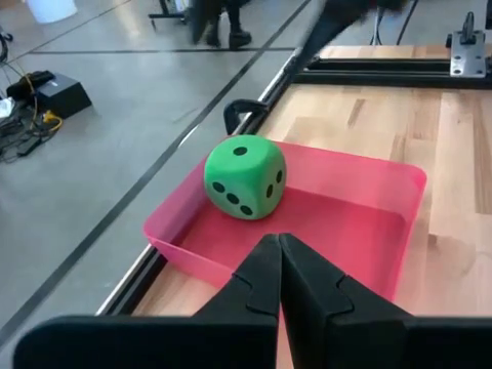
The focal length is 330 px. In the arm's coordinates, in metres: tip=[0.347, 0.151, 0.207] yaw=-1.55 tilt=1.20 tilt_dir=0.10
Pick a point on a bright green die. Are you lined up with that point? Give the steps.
Bright green die: at (244, 177)
Going straight down, the gripper lands: below the image
Gap right in the image ~ -0.046 m
Gap up in the image ~ 0.215 m
Image right, in the arm's axes = (cos(yaw), sin(yaw)) = (cos(-1.55), sin(-1.55)) = (0.021, -1.000)
Image up, in the arm's axes = (-sin(yaw), cos(yaw)) = (1.000, 0.021)
Move = gap right * image right + gap up * image up = -0.046 * (0.021, -1.000) + 0.215 * (1.000, 0.021) = (0.214, 0.051) m
New position = tip + move = (0.347, 0.151) + (0.214, 0.051) = (0.561, 0.202) m
Length of the move = sqrt(0.214**2 + 0.051**2) = 0.220 m
Lined up (within 0.02 m)? 0.220 >= 0.02, so no
